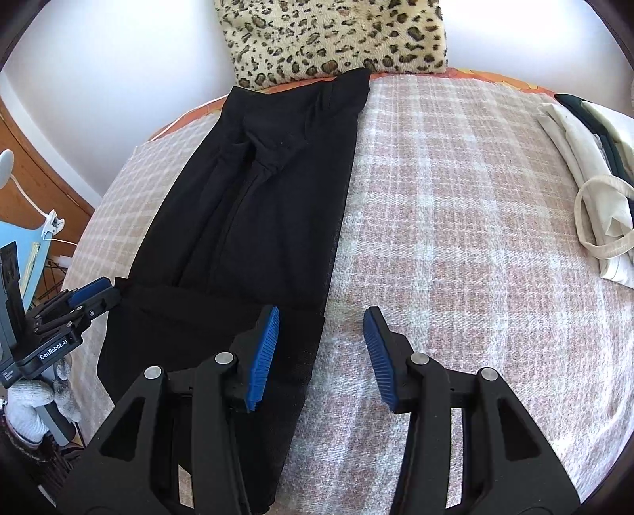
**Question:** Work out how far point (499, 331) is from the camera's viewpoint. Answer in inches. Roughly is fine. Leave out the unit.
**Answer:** 4

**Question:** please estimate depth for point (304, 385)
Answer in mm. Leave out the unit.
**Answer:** 114

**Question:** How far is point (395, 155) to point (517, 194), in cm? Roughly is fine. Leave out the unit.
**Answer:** 10

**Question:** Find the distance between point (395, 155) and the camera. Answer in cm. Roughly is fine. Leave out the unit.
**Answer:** 18

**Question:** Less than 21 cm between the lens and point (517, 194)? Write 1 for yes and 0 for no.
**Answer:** 1

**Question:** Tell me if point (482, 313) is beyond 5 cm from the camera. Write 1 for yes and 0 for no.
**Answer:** 1

